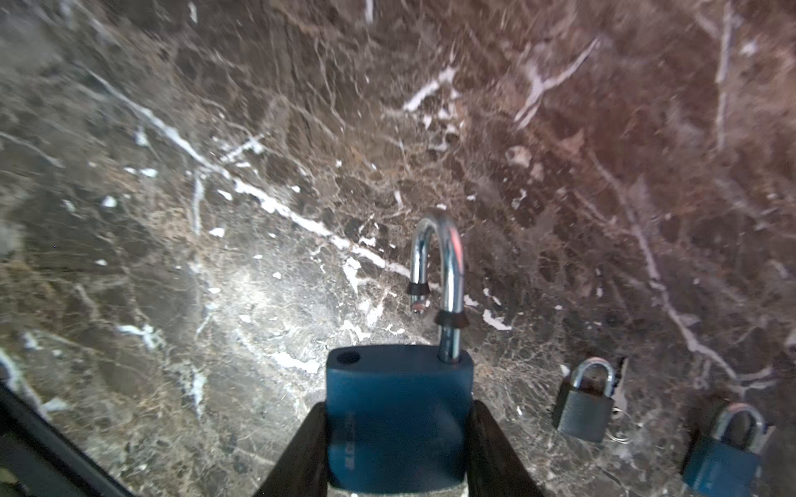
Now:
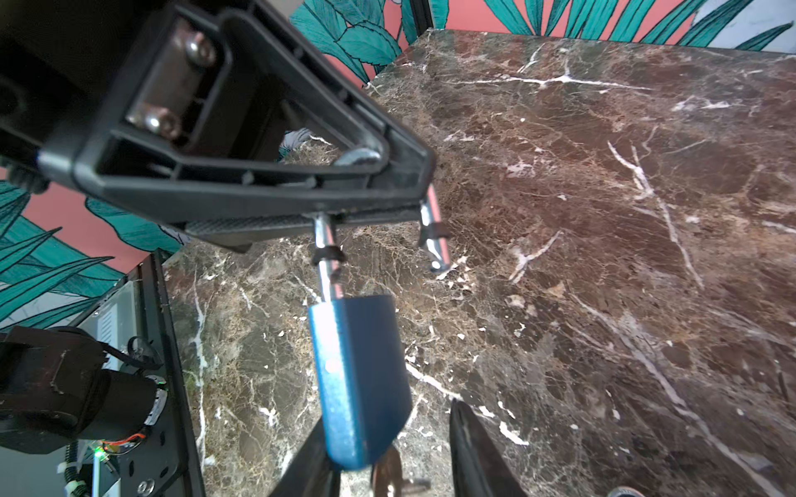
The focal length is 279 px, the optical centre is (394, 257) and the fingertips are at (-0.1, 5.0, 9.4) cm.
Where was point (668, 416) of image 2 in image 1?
[642, 289]
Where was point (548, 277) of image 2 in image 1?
[566, 122]
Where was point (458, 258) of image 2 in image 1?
[440, 72]
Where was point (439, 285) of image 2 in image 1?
[409, 122]
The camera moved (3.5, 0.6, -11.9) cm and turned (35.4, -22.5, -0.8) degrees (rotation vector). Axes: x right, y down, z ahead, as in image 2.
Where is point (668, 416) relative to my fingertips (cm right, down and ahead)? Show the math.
Match in image 1: (642, 289)
Lens distortion: small
Without the rotation = (642, 289) rotated by (-35.4, 22.5, 0.8) degrees = (1303, 701)
Disparity in x = 1303 - 668 = 635 px
Pixels from centre = 1303 - 394 = 909 px
Depth = (focal length * move right - pixels from centre * move ahead) / disparity = (279 * 3.5 - 909 * (-11.9)) / 635 = (976.5 - (-10817.1)) / 635 = 11793.6 / 635 = 18.6 cm
Right of the camera ≈ 18.4 cm
Down from the camera ≈ 9.9 cm
Offset = (right, down, depth) - fingertips = (18.4, 9.9, 18.6) - (-0.1, 5.0, 9.4) = (18.5, 4.9, 9.2) cm
Between the fingers? no
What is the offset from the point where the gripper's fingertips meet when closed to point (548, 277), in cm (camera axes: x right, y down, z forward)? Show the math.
Match in image 1: (566, 122)
Lens distortion: small
Without the rotation = (566, 122) rotated by (-35.4, 22.5, 0.8) degrees = (742, 295)
Disparity in x = 742 - 548 = 194 px
Pixels from centre = 742 - 394 = 348 px
Depth = (focal length * move right - pixels from centre * move ahead) / disparity = (279 * 3.5 - 348 * (-11.9)) / 194 = (976.5 - (-4141.2)) / 194 = 5117.7 / 194 = 26.4 cm
Right of the camera = (x - centre x) * depth / focal length = (548 - 394) * 26.4 / 279 = 14.6 cm
Down from the camera = (y - centre y) * depth / focal length = (277 - 257) * 26.4 / 279 = 1.9 cm
Offset = (right, down, depth) - fingertips = (14.6, 1.9, 26.4) - (-0.1, 5.0, 9.4) = (14.7, -3.1, 17.0) cm
Between the fingers? no
